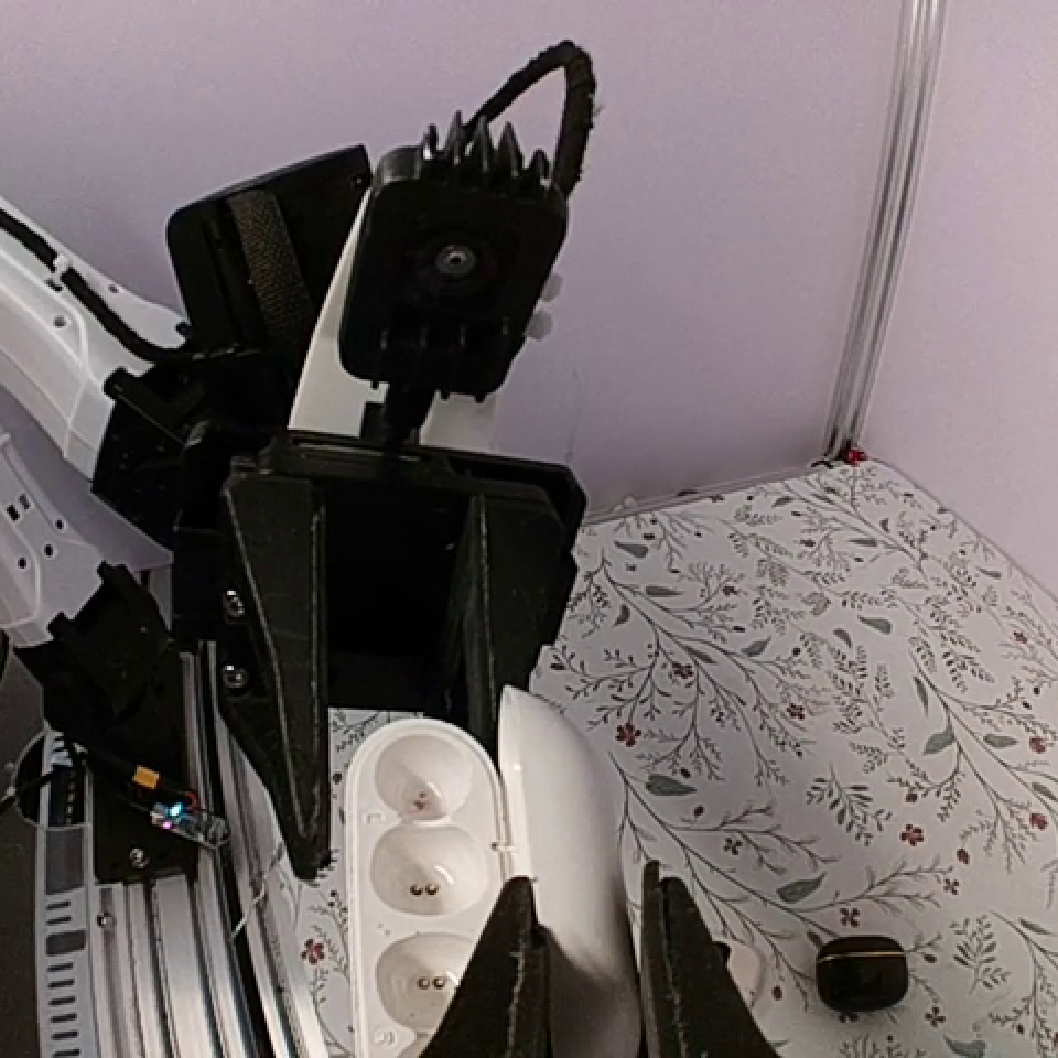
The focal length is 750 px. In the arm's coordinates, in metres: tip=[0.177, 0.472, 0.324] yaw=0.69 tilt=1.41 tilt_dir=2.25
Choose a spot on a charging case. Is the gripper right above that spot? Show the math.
Charging case: pixel (439, 825)
Where the gripper would land: (597, 909)
Error right in the image ≈ -0.022 m
Error up in the image ≈ 0.010 m
Image right, in the arm's axes = (cos(yaw), sin(yaw)) = (cos(0.69), sin(0.69)) = (0.771, 0.637)
Image up, in the arm's axes = (-sin(yaw), cos(yaw)) = (-0.637, 0.771)
Move = error right × image right + error up × image up = -0.022 × (0.771, 0.637) + 0.010 × (-0.637, 0.771) = (-0.023, -0.006) m
New position = tip + move = (0.177, 0.472) + (-0.023, -0.006) = (0.154, 0.466) m
Length of the move = √((-0.023)² + (-0.006)²) = 0.024 m
Lined up (within 0.02 m)? 0.024 ≥ 0.02, so no
